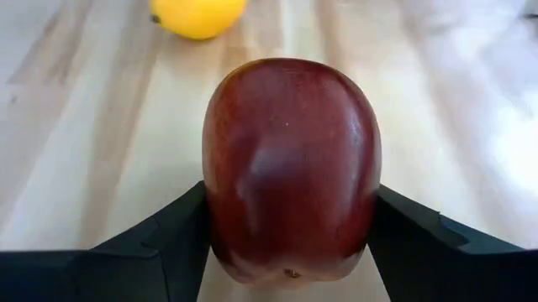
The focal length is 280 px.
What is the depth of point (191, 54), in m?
0.188
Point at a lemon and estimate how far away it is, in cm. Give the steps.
Location: (197, 19)
Edge pixels: (153, 19), (236, 19)
Span in pixels = 236 - 153 = 83 px
Actual span: about 5.3 cm
Distance = focal length * actual span / span in pixels = 280 * 5.3 / 83 = 17.9 cm
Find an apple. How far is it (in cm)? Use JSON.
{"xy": [292, 146], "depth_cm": 7.2}
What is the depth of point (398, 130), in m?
0.158
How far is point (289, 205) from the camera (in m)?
0.070
